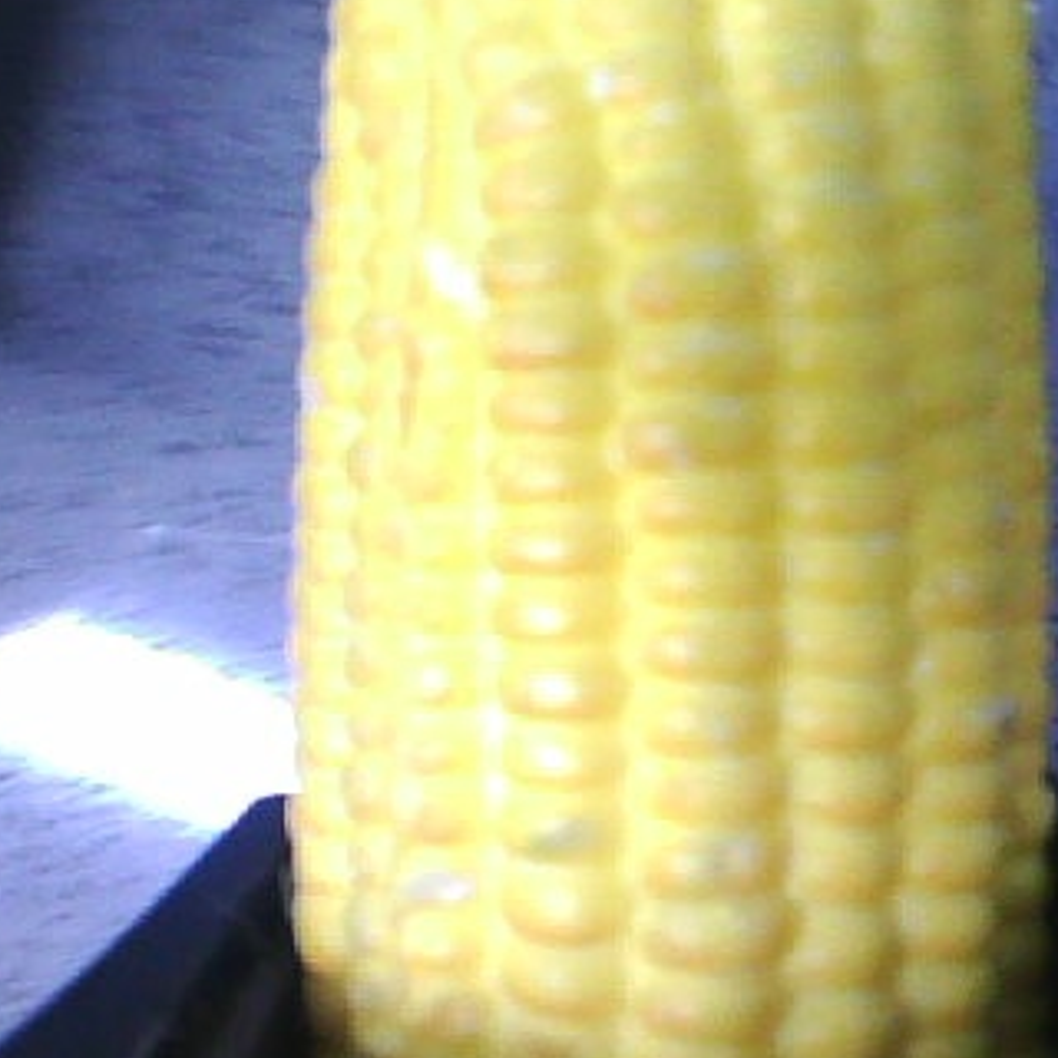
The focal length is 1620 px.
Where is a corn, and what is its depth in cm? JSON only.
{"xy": [669, 818], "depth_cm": 8.0}
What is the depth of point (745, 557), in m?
0.080
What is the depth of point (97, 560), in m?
0.255
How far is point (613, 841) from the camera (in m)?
0.080
